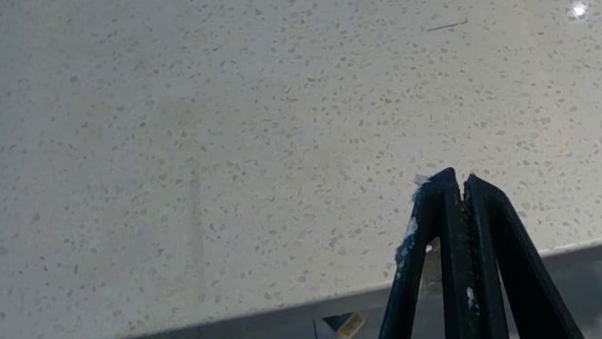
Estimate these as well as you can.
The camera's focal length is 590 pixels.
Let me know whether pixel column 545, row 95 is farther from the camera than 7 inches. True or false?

True.

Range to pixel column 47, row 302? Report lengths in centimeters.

31.2 centimeters.

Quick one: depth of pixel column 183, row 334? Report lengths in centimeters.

29.8 centimeters.

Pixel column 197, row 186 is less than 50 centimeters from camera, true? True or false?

True.

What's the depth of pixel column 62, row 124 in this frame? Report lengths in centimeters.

36.0 centimeters.

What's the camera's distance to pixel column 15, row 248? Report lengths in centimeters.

32.9 centimeters.

